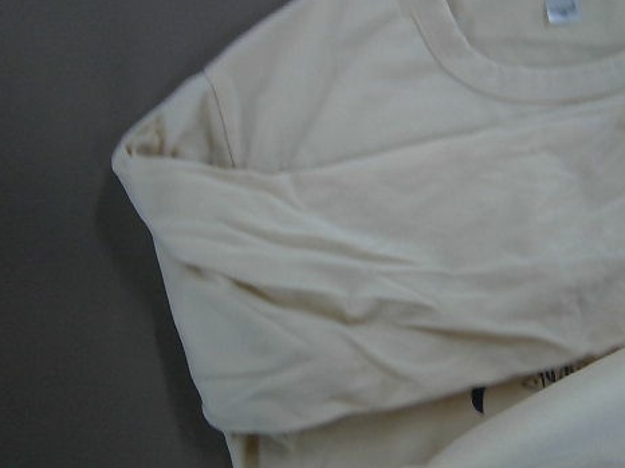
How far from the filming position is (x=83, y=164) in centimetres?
30.9

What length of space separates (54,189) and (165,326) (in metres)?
0.085

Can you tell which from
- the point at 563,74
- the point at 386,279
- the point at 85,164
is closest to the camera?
the point at 386,279

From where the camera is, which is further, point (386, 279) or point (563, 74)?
point (563, 74)

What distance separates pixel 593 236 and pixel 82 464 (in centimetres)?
27.2

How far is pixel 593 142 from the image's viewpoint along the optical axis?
33.0cm

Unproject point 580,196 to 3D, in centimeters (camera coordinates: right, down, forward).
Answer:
(14.1, -2.0, 32.2)

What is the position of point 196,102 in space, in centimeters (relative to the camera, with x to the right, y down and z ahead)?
(-5.5, -6.3, 29.9)

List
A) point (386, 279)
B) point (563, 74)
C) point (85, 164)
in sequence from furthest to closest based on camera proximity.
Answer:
point (563, 74) > point (85, 164) > point (386, 279)

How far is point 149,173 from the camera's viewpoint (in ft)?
0.925

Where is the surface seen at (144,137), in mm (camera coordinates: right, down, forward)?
(-77, -45, 290)

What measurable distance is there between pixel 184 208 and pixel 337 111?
0.093 meters

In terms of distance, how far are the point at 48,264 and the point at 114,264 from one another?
30 mm

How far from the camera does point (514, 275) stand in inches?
11.78

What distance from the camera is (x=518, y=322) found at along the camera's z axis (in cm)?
29.3

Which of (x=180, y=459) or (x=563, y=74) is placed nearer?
(x=180, y=459)

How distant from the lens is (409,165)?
310 millimetres

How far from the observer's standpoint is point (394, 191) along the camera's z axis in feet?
1.004

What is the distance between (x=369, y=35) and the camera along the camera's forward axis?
0.325 meters

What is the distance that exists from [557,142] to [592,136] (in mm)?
22

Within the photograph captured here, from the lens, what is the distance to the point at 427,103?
0.325m

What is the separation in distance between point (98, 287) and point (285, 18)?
16.2cm

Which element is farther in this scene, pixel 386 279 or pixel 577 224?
pixel 577 224
